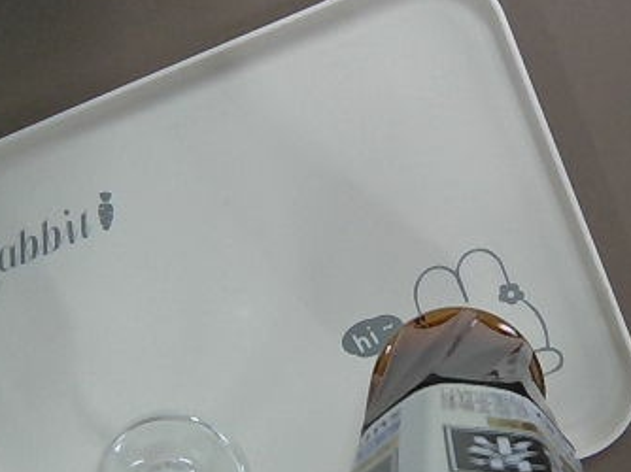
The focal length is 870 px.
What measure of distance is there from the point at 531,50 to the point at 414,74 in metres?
0.051

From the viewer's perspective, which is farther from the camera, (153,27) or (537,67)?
(153,27)

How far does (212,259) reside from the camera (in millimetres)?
396

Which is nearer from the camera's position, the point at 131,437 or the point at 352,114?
the point at 352,114

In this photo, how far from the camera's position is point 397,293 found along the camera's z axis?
0.383 m

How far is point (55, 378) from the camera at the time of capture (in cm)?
41.2

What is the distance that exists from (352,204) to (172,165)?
8.2 centimetres

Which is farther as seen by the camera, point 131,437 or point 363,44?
point 131,437

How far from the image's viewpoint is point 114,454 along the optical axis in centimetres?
40.9

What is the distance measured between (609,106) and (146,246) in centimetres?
21.3

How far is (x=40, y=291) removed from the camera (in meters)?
0.410

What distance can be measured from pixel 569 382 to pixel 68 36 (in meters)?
0.269

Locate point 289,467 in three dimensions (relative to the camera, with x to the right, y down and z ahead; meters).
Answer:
(-0.011, 0.104, 0.397)

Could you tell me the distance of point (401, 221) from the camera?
0.381 m

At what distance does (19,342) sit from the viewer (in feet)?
1.357

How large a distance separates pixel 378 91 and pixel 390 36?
24 mm

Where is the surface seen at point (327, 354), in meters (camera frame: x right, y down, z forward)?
(0.006, 0.053, 0.390)

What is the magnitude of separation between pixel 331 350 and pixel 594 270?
0.395 ft

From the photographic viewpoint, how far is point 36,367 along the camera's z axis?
413 mm

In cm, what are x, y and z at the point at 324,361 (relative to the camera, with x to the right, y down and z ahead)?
(0.4, 5.6, 39.1)

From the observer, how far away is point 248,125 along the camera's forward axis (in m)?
0.389
